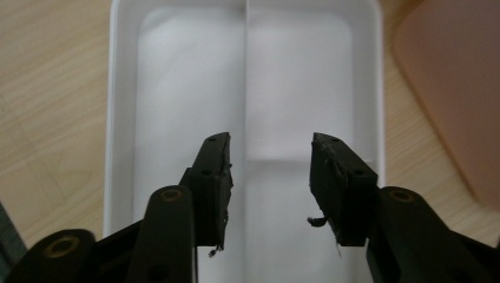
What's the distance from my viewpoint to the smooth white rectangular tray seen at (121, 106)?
15.5 cm

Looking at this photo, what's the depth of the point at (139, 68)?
17.2 cm

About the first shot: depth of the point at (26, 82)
16.8 cm

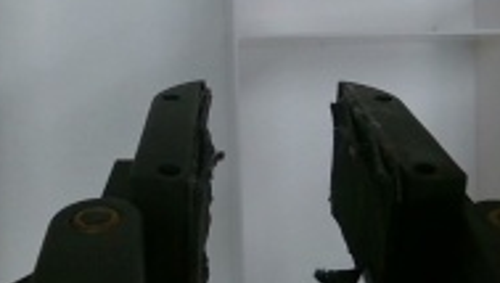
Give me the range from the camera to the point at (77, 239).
6.9 cm

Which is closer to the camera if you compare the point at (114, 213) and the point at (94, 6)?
the point at (114, 213)

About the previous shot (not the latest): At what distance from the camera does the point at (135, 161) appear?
17.0 cm

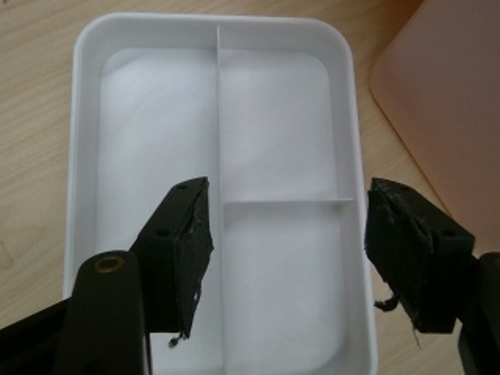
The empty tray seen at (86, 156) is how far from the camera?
19.3 cm

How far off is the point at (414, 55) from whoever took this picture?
17.4 cm

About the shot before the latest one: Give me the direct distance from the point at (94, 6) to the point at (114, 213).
10.7 cm

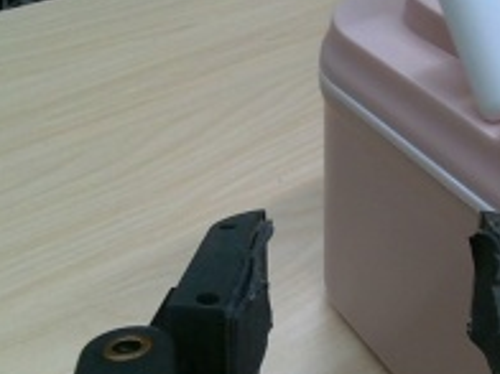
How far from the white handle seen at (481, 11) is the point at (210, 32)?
36.9 cm

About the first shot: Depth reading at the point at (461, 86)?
13.9 cm

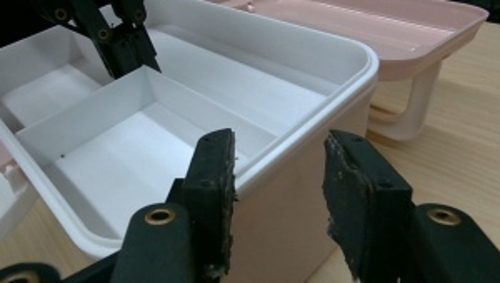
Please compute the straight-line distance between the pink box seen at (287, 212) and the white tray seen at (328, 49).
9.4 cm

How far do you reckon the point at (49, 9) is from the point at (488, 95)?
38.2 cm

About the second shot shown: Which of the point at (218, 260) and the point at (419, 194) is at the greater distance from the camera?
the point at (218, 260)

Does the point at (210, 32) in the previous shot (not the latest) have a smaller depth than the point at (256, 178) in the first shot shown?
no

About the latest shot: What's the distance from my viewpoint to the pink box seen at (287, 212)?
16.3 cm

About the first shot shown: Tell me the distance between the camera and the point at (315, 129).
17.4 cm

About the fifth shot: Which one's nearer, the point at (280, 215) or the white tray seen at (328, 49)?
the point at (280, 215)

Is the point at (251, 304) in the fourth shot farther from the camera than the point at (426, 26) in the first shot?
no

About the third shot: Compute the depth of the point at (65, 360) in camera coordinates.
4.9 cm

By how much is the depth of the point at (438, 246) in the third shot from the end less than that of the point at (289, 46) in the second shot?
10.2 cm

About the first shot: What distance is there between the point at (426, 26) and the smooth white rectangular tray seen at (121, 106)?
18.3 cm

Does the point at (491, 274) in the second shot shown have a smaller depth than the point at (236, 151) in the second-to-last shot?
yes

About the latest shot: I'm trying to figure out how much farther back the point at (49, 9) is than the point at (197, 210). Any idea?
9.5 cm

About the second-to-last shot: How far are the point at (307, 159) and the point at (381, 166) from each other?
17.6 cm

